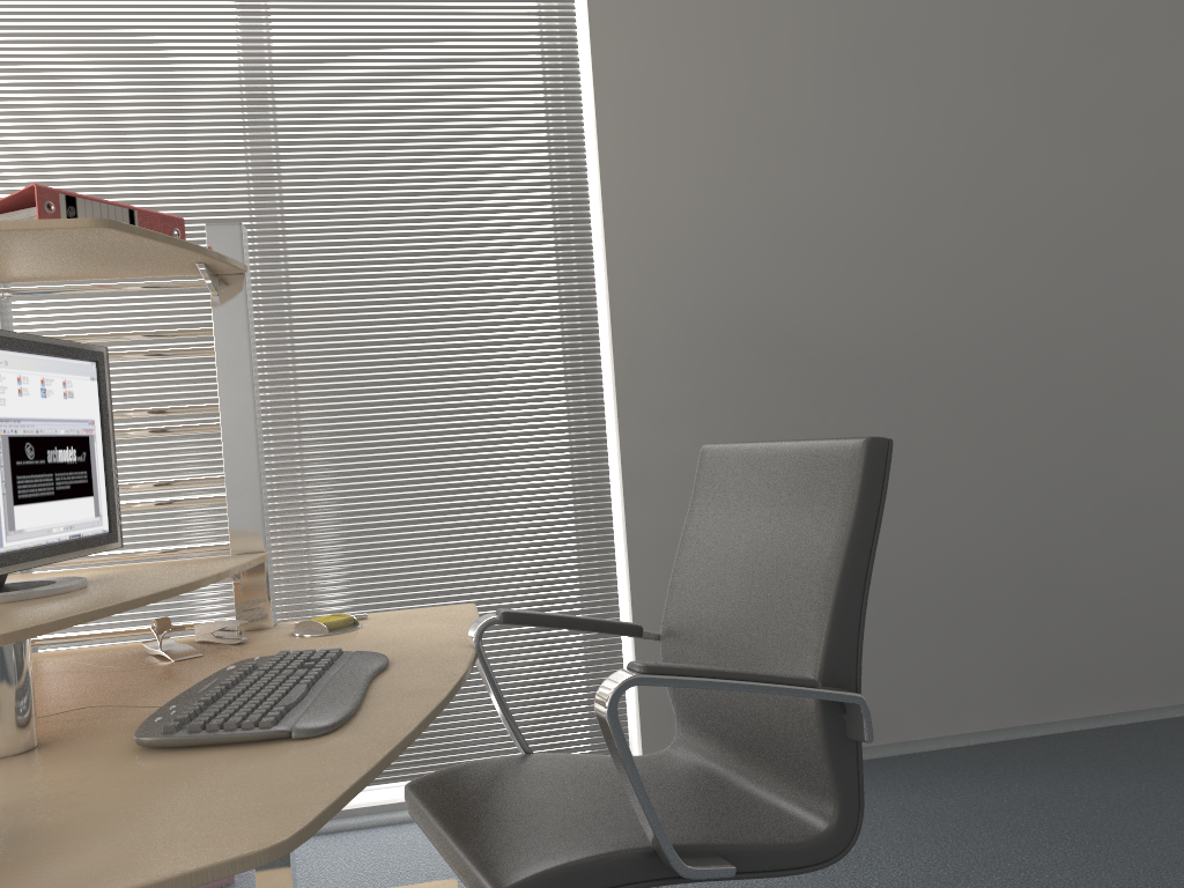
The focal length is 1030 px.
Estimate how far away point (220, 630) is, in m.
1.965
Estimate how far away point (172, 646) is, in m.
1.863
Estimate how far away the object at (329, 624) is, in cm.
202.8
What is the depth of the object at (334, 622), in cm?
211.0
